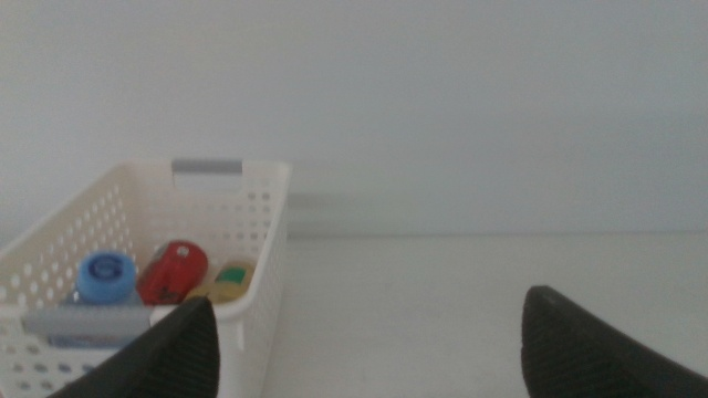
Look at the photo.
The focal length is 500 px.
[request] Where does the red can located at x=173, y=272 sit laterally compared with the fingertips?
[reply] 17.2 cm to the left
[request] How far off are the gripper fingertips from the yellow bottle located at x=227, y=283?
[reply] around 37.2 cm
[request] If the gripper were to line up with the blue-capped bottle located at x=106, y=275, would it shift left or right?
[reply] left
